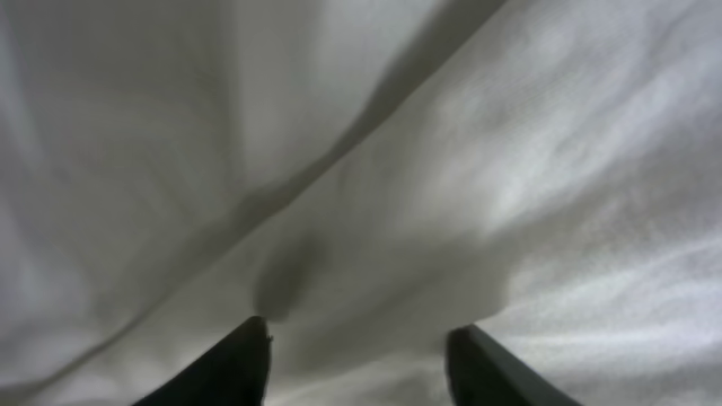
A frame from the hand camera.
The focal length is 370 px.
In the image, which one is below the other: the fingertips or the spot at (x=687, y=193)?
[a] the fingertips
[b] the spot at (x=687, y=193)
a
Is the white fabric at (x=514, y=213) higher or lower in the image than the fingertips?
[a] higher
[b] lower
a
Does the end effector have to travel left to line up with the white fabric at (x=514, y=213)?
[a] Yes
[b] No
b
